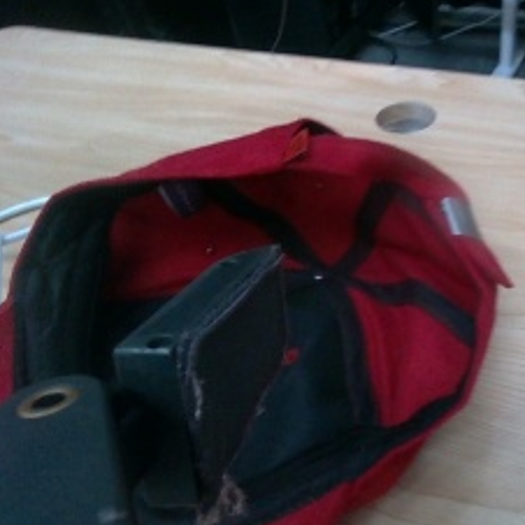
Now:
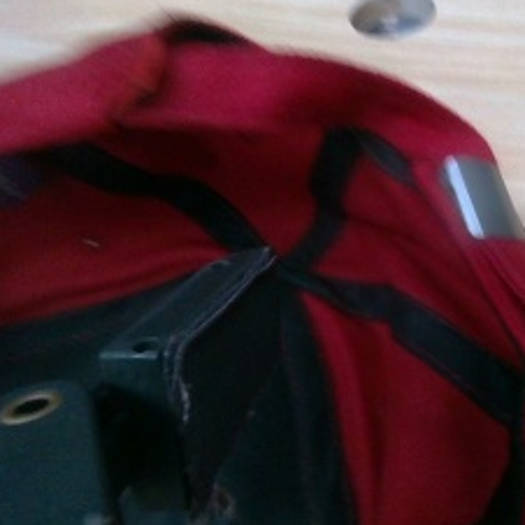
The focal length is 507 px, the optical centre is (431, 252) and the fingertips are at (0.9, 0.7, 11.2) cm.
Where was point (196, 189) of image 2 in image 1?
[282, 218]
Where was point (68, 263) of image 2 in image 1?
[193, 260]
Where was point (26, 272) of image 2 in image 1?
[175, 263]
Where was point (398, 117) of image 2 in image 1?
[415, 174]
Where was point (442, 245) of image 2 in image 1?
[439, 248]
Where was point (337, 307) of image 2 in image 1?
[367, 295]
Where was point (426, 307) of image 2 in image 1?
[427, 291]
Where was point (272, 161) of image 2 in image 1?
[335, 202]
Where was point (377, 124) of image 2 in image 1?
[403, 178]
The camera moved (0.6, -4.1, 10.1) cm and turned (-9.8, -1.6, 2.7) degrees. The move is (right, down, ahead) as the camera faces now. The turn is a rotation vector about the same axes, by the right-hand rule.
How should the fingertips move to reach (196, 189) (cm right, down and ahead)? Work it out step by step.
In image 1: (282, 218)
Lens distortion: small
Without the rotation = (282, 218) rotated by (9.8, 1.6, -2.7) degrees = (290, 137)
Disparity in x = 290 - 196 = 94 px
Pixels from centre = 290 - 431 = -141 px
Depth = (focal length · move right - pixels from centre · move ahead) / disparity = (507 · 0.6 - (-141) · 10.1) / 94 = (304.2 - (-1424.1)) / 94 = 1728.3 / 94 = 18.4 cm
Right of the camera = (x - centre x) · depth / focal length = (196 - 431) · 18.4 / 507 = -8.5 cm
Down from the camera = (y - centre y) · depth / focal length = (189 - 252) · 18.4 / 507 = -2.3 cm
Offset = (right, down, depth) - fingertips = (-8.5, -2.3, 18.4) - (0.9, 0.7, 11.2) = (-9.4, -3.0, 7.2) cm
Is that point where the fingertips would close? no
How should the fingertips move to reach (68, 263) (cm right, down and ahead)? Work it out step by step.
In image 1: (193, 260)
Lens distortion: small
Without the rotation = (193, 260) rotated by (9.8, 1.6, -2.7) degrees = (206, 184)
Disparity in x = 206 - 68 = 138 px
Pixels from centre = 206 - 431 = -225 px
Depth = (focal length · move right - pixels from centre · move ahead) / disparity = (507 · 0.6 - (-225) · 10.1) / 138 = (304.2 - (-2272.5)) / 138 = 2576.7 / 138 = 18.7 cm
Right of the camera ≈ -13.6 cm
Down from the camera ≈ 0.4 cm
Offset = (right, down, depth) - fingertips = (-13.6, 0.4, 18.7) - (0.9, 0.7, 11.2) = (-14.5, -0.3, 7.5) cm
Is that point where the fingertips would close? no
